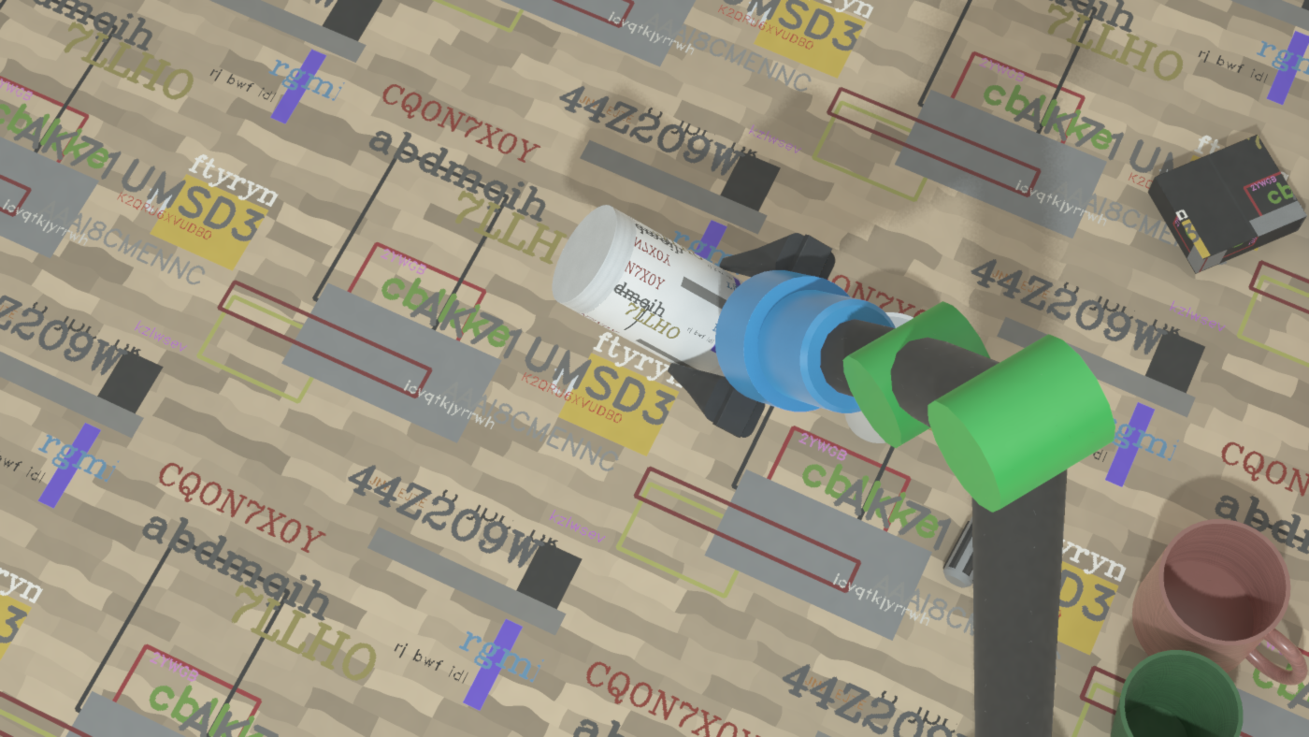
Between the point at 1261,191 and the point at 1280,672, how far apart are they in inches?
14.27

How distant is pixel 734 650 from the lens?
154.3 centimetres

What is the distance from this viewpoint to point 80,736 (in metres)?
1.523

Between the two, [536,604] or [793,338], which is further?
[536,604]

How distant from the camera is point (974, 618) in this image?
3.678ft

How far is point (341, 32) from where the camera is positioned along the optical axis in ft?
5.657

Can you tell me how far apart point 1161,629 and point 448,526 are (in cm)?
49.3

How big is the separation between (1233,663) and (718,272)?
447 mm

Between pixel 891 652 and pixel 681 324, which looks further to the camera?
pixel 891 652

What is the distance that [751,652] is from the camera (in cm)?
154.3

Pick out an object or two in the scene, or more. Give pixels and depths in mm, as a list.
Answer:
- bottle (644, 288): 1364 mm

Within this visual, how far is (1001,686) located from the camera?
3.769 feet

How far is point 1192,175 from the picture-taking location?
1646mm

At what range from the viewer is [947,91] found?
1.704 meters

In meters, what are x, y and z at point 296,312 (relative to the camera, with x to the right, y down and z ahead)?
(-0.261, -0.041, 1.638)

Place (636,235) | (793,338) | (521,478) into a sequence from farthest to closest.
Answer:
(521,478)
(636,235)
(793,338)

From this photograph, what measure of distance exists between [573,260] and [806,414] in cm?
28.7

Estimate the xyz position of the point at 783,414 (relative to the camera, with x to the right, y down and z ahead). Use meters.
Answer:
(0.093, 0.033, 1.607)
